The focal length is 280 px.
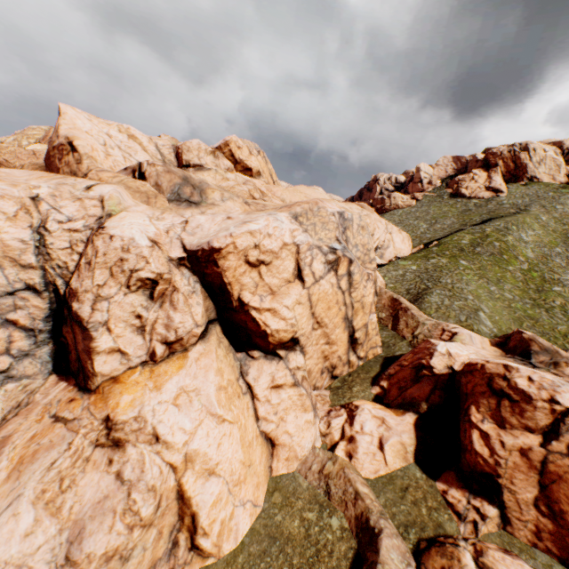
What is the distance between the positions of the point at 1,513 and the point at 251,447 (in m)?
11.0

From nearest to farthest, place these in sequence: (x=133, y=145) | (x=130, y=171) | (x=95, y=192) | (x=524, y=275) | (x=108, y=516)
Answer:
(x=108, y=516) → (x=95, y=192) → (x=130, y=171) → (x=133, y=145) → (x=524, y=275)

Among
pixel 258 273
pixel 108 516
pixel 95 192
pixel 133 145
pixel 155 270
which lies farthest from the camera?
pixel 133 145

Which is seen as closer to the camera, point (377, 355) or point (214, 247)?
point (214, 247)

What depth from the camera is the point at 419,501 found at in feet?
52.0

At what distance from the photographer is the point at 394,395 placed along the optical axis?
2281 cm

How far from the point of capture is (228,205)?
90.8 ft

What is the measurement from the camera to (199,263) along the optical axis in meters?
19.3

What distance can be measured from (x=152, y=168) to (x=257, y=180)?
64.1 feet

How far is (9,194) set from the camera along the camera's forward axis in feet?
62.4

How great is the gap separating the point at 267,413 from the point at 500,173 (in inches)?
3566

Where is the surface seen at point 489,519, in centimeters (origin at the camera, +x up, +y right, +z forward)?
(-1194, 1041, 1445)

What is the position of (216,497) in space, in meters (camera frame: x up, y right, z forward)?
(-10.78, -3.44, 14.40)

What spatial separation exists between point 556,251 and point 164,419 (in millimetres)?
60038

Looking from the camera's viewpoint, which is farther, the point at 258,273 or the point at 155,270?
the point at 258,273

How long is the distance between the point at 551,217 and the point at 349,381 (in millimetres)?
61972

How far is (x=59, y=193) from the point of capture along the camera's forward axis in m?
21.2

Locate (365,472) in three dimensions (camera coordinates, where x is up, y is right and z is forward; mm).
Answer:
(-11566, 5004, 17500)

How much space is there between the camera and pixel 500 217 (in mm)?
58344

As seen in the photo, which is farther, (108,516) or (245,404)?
(245,404)

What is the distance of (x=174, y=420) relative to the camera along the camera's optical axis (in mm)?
14984

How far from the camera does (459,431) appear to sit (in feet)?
63.0

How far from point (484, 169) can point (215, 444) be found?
95589 mm
